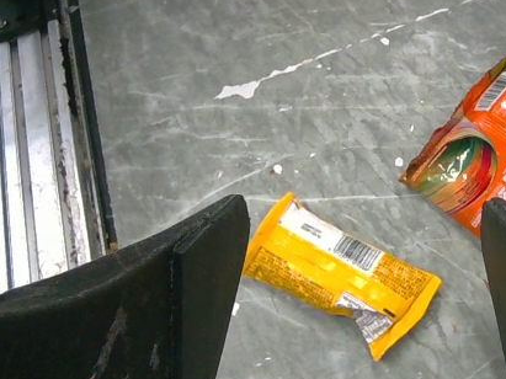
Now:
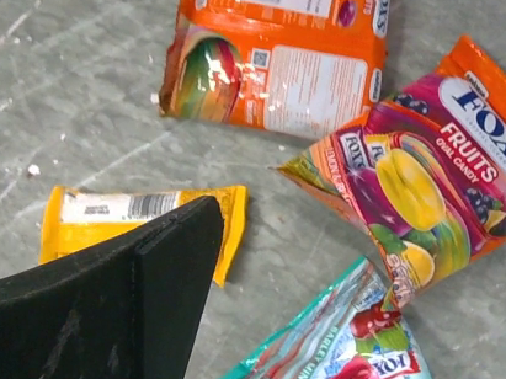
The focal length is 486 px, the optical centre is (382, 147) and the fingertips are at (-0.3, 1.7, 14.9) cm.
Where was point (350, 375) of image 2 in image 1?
out of view
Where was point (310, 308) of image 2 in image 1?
out of view
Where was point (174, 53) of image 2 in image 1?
[438, 134]
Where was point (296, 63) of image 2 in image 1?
out of view
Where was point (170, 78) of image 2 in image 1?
[424, 153]
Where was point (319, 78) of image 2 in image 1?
out of view
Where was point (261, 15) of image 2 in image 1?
out of view
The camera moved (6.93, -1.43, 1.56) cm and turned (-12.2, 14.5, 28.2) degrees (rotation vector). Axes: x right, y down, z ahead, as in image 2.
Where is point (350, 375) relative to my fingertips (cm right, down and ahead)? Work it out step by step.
In image 1: out of view, so can't triangulate
Estimated depth ≈ 28.2 cm
Right of the camera = (x − centre x) × depth / focal length = (350 − 382) × 28.2 / 486 = -1.9 cm
Down from the camera = (y − centre y) × depth / focal length = (375 − 147) × 28.2 / 486 = 13.2 cm
Offset = (right, down, depth) − fingertips = (-1.9, 13.2, 28.2) − (-0.3, 1.7, 14.9) = (-1.6, 11.5, 13.3) cm
Between the fingers? no
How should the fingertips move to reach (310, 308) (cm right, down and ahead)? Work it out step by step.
In image 1: out of view, so can't triangulate
Estimated depth ≈ 30.9 cm
Right of the camera = (x − centre x) × depth / focal length = (310 − 382) × 30.9 / 486 = -4.6 cm
Down from the camera = (y − centre y) × depth / focal length = (308 − 147) × 30.9 / 486 = 10.2 cm
Offset = (right, down, depth) − fingertips = (-4.6, 10.2, 30.9) − (-0.3, 1.7, 14.9) = (-4.3, 8.5, 16.0) cm
Between the fingers? no
